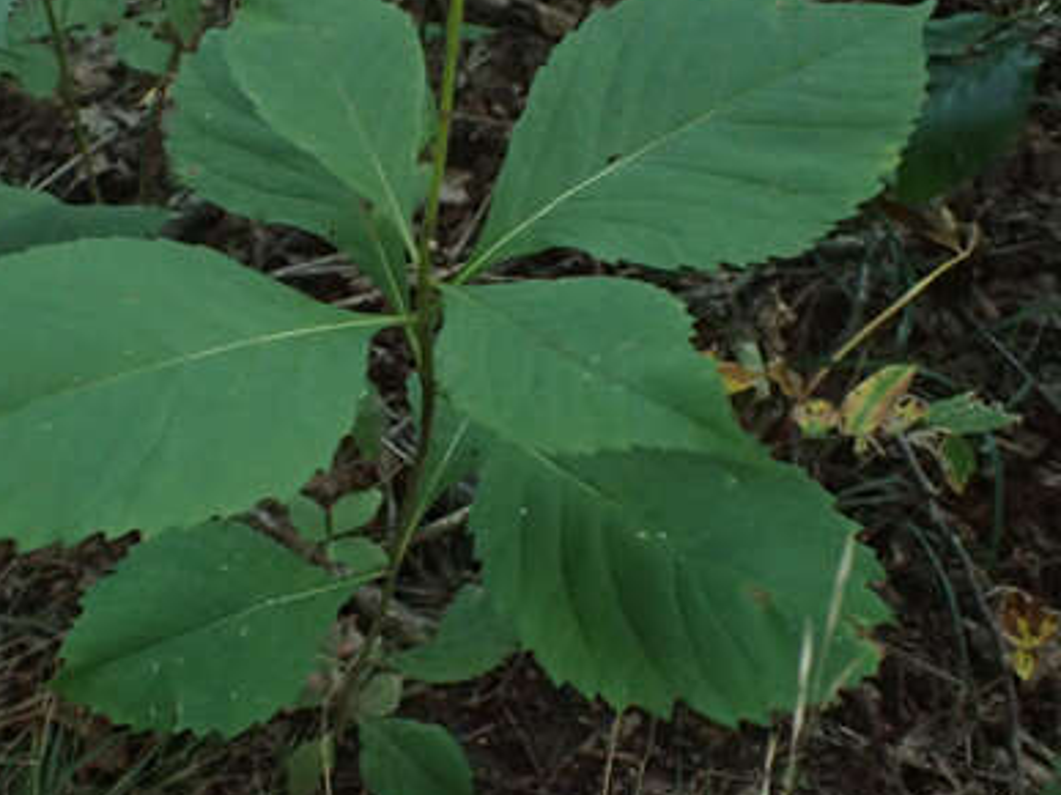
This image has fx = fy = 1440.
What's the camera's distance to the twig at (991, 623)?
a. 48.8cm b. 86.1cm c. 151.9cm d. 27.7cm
a
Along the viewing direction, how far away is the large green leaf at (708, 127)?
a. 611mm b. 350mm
b
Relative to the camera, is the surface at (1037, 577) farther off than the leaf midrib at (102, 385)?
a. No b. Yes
b
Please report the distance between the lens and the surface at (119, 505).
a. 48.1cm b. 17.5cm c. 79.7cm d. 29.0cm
d
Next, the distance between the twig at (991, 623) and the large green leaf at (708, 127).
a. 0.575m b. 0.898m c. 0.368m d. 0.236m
d
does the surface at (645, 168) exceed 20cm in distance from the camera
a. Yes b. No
a
